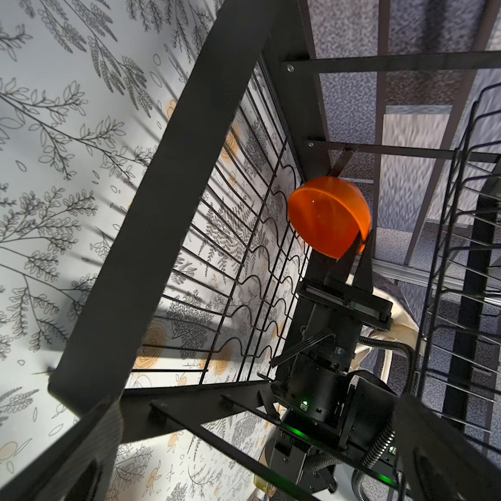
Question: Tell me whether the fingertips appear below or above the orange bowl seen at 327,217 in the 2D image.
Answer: below

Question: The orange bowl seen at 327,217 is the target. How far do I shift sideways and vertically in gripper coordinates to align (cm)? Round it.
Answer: right by 9 cm and down by 4 cm

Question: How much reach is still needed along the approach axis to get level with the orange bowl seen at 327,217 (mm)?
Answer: 277 mm

